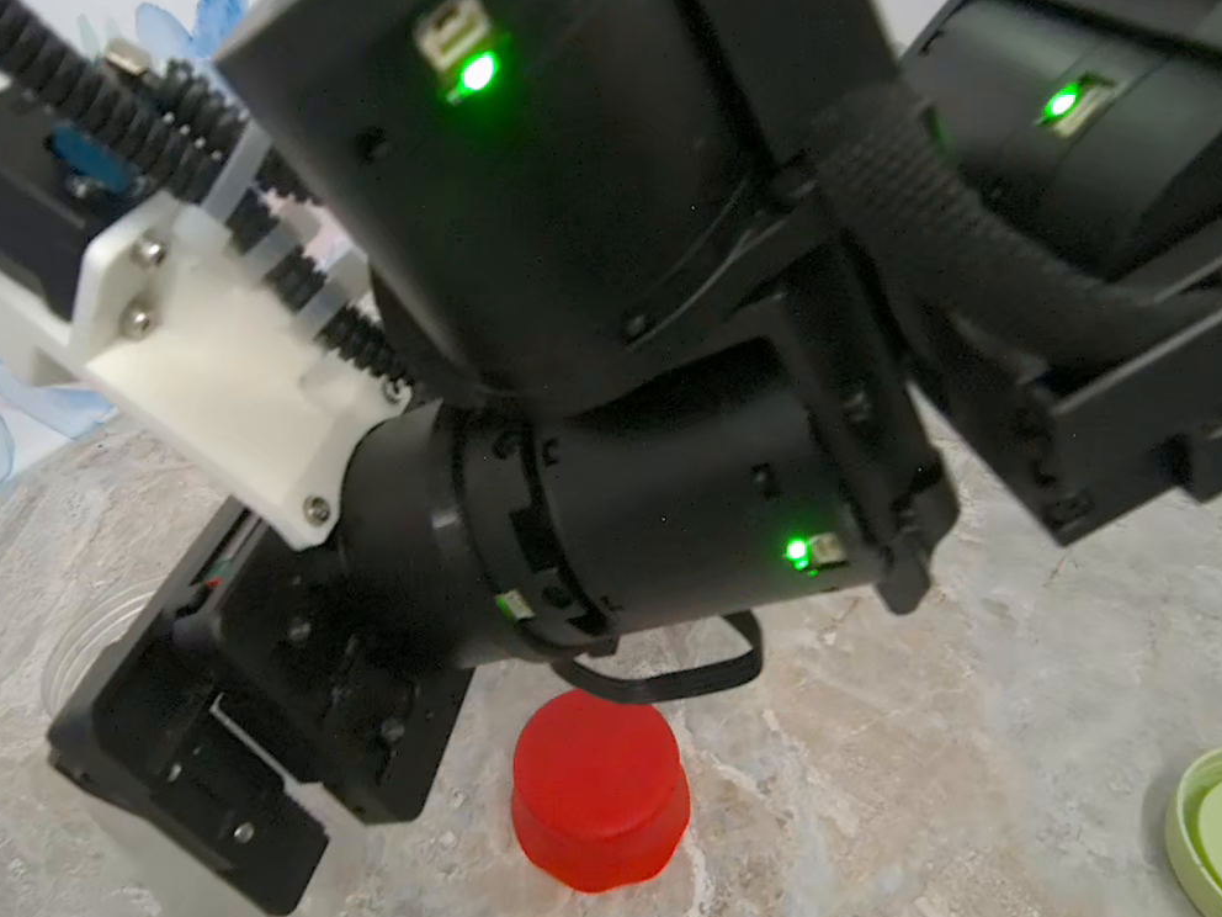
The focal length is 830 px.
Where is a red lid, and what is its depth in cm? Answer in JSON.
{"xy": [598, 812], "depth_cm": 30.2}
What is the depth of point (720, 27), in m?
0.090
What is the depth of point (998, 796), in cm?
31.8
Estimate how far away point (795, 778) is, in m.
0.334
